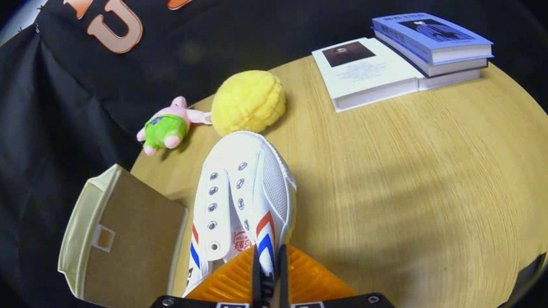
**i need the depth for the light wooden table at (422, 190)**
21.7cm

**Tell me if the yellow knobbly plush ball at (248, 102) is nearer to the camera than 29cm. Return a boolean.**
false

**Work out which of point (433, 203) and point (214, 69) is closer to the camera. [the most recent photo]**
point (433, 203)

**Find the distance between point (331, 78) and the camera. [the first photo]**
37.8cm

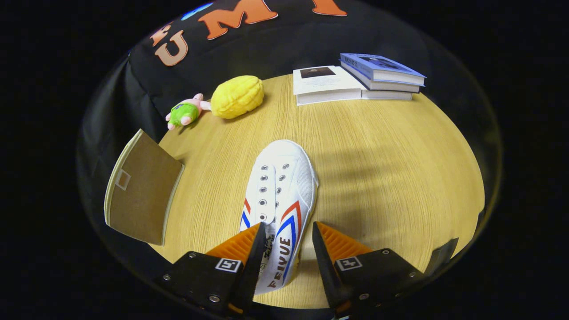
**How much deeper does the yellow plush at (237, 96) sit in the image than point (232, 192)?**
6.6cm

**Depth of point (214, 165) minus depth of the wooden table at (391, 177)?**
11.4cm

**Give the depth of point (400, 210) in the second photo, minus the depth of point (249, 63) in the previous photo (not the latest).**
-55.1cm

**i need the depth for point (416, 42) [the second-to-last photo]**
25.5cm

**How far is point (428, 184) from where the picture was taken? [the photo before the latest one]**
21.7cm

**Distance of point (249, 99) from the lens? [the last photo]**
31.8cm

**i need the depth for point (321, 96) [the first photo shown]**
40.4cm

